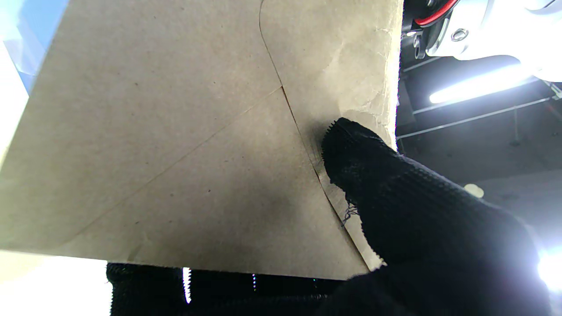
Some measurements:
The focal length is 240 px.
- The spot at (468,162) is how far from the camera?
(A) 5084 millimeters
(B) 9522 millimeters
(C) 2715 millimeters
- (C)
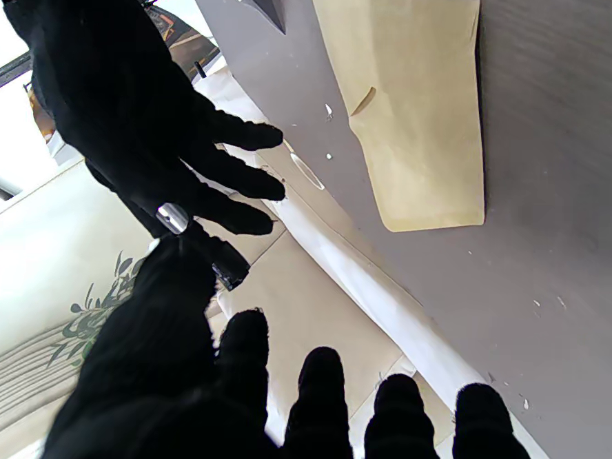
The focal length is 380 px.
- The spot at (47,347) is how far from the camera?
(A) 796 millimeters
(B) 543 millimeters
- (A)
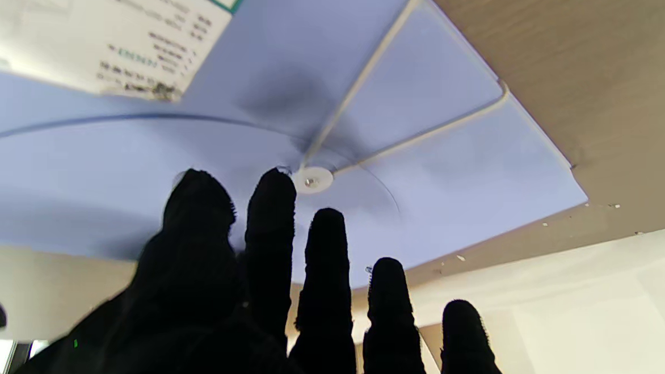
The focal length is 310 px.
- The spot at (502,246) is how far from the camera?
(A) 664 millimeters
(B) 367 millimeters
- (B)
